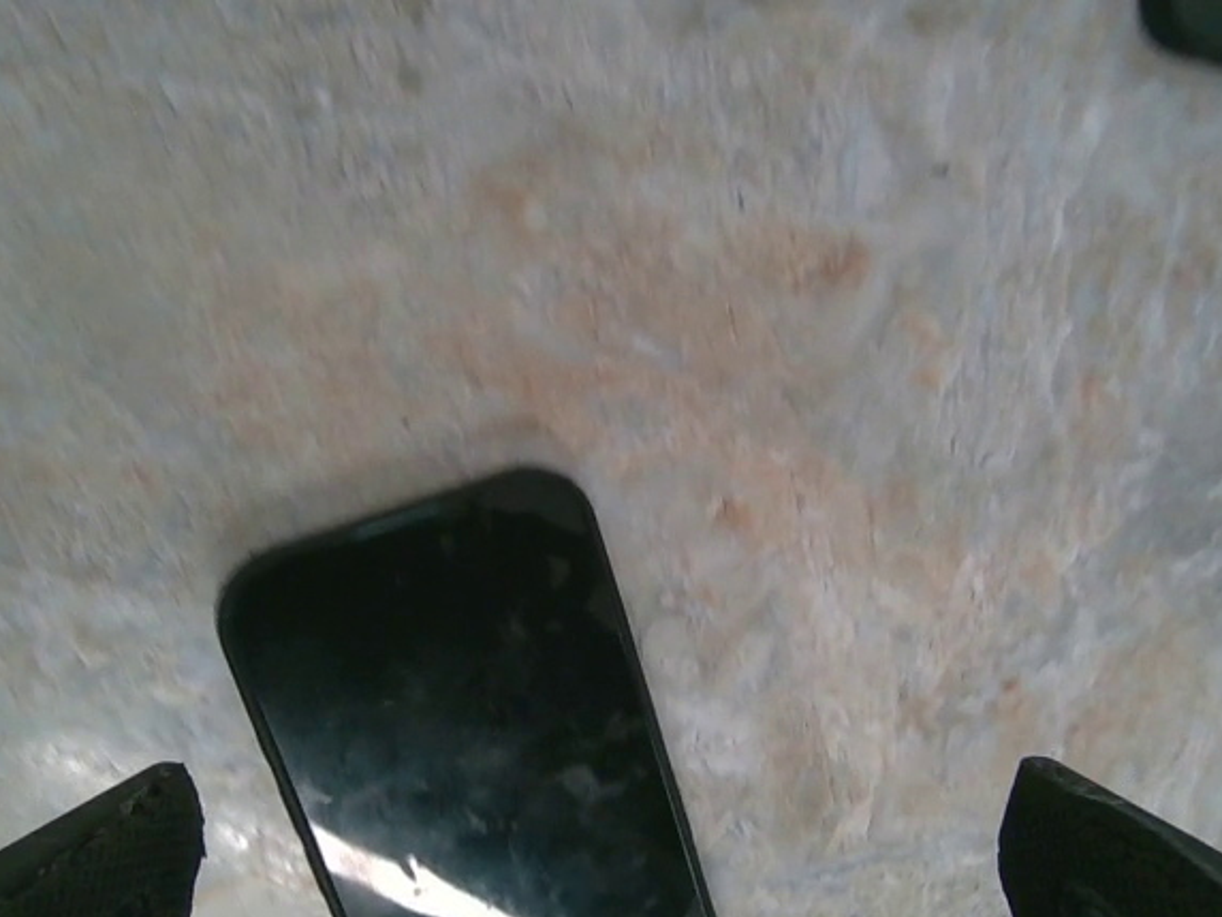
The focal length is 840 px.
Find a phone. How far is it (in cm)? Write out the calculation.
Position in the image: (434, 663)
Opposite edges: (305, 846), (658, 736)
Span in pixels = sqrt((658 - 305)^2 + (846 - 736)^2) = 370 px
True span ≈ 7.4 cm
Distance from the camera = focal length * true span / span in pixels = 840 * 7.4 / 370 = 16.8 cm
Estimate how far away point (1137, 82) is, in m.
0.207
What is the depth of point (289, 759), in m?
0.159
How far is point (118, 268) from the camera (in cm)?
14.9
